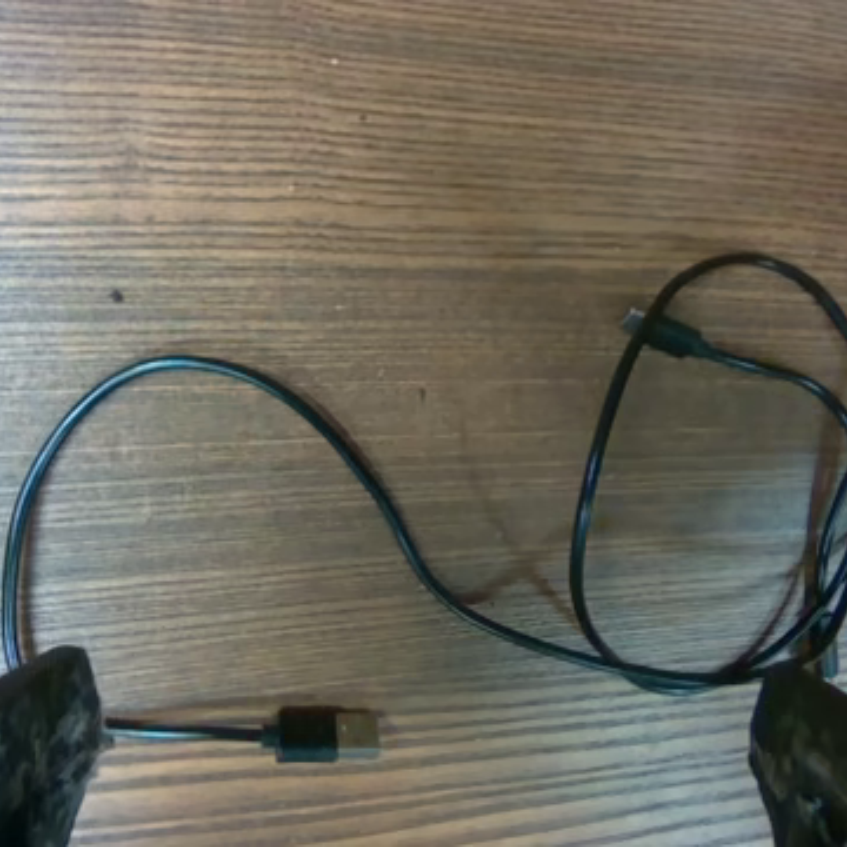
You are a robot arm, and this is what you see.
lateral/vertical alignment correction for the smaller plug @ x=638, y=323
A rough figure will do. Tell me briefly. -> Move the gripper 59mm to the right and 2mm up.
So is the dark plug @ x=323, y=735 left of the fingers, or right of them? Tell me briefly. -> Confirmed: left.
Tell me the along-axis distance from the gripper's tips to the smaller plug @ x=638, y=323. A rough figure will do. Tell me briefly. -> About 140mm along the axis.
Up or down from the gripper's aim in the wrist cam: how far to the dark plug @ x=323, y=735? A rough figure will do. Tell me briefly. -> Just 95mm down.
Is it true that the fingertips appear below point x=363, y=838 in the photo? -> No.
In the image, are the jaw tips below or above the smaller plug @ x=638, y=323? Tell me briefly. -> The jaw tips appear below the smaller plug @ x=638, y=323 in the image.
